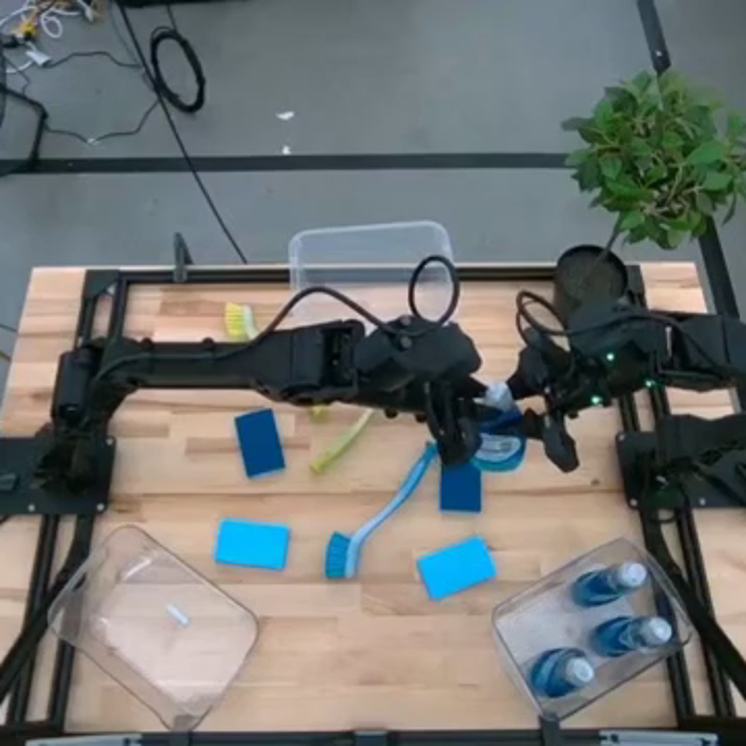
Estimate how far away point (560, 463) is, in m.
0.726
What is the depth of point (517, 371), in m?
0.802
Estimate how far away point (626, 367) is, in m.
0.682
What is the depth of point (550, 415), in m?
0.755
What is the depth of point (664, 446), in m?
0.923
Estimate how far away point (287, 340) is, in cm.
65.8
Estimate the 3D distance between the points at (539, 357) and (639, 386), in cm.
11.4
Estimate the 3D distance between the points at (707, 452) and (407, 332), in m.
0.513
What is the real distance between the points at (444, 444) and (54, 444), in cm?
49.4
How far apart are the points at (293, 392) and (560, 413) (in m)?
0.318
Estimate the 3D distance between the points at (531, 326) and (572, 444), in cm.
15.6
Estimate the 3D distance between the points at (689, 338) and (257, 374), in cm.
43.9
